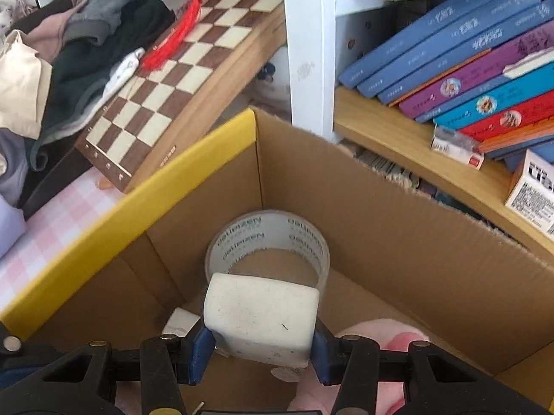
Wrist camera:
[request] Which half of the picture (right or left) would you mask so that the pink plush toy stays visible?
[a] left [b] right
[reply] a
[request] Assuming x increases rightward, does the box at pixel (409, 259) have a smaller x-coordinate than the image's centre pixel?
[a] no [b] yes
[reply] a
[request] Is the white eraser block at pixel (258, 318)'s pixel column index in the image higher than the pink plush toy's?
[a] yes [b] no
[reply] b
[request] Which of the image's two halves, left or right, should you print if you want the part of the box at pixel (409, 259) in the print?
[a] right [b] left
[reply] a
